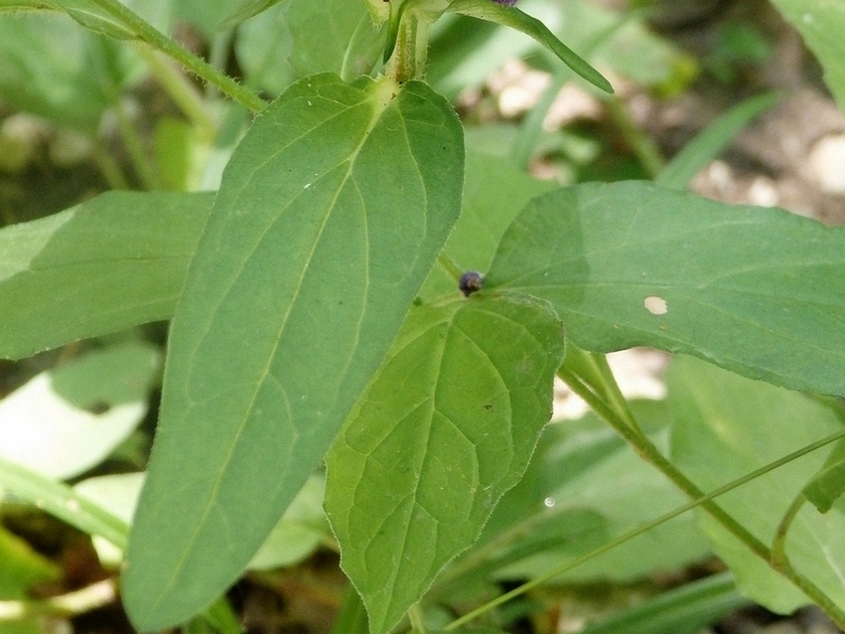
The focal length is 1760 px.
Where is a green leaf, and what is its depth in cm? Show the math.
Position in the image: (285, 321)
Endpoints: (147, 629), (392, 86)
Size in the image = sqrt((392 - 147)^2 + (629 - 86)^2) = 596 px
Actual size: about 4.7 cm
Depth = focal length * actual size / size in the image = 1760 * 4.7 / 596 = 13.9 cm
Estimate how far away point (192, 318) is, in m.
0.137
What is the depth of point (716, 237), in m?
0.156
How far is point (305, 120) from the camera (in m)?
0.151
